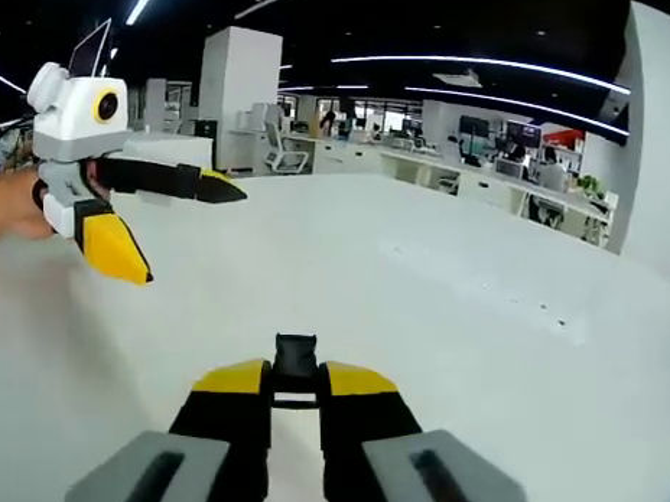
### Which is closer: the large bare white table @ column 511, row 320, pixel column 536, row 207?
large bare white table @ column 511, row 320

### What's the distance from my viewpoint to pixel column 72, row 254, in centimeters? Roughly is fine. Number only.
25

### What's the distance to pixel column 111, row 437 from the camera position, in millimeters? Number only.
99

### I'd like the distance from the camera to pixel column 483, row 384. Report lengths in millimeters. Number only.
178

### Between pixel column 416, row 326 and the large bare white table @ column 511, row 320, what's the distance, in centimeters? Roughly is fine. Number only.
11

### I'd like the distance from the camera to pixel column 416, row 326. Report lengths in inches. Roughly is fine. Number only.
9

